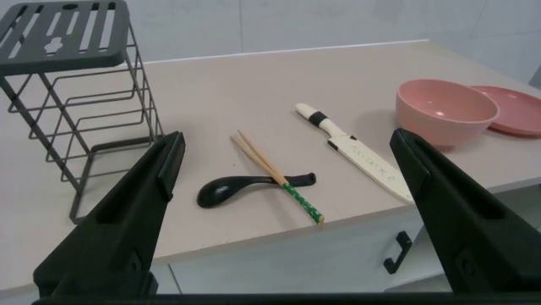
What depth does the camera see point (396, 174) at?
0.404 metres

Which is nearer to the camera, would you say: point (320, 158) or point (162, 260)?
point (162, 260)

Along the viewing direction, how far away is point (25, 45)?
0.256 metres

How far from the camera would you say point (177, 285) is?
0.379 metres

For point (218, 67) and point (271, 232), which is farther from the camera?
point (218, 67)

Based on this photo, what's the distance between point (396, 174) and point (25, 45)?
0.455 metres

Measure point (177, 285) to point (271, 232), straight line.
0.158 metres

